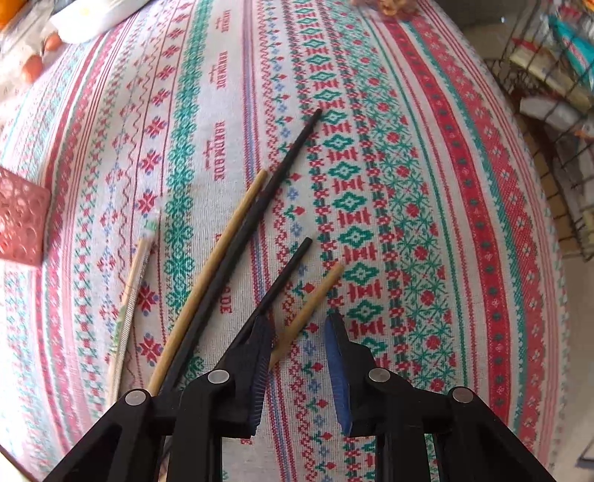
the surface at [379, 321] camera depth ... 12.2 cm
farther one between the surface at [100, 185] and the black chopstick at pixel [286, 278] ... the surface at [100, 185]
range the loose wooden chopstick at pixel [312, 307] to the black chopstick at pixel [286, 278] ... 1.9 cm
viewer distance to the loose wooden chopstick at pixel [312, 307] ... 12.6 cm
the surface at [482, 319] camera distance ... 11.3 cm
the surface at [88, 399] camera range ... 12.6 cm
